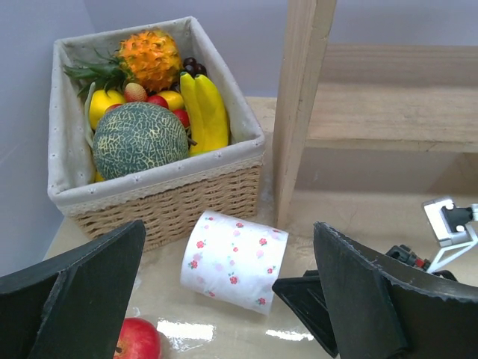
Question: If the red apple at (x=138, y=340) must end up exactly halfway across the photo, which way does it travel, right or left?
Answer: Right.

Question: With the origin at the roll at (x=233, y=254) and x increasing to the right in the image, is the red apple at (x=138, y=340)'s x coordinate negative or positive?
Answer: Negative.

Question: Would it be a mistake to describe the red fruit at (x=135, y=93) as being to the left of the roll at (x=233, y=254) in this photo?
Answer: No.

Question: From the wrist camera's view, on which side of the gripper, right or left, could another object sit while sharing the red fruit at (x=135, y=93)'s side?
Answer: Left.

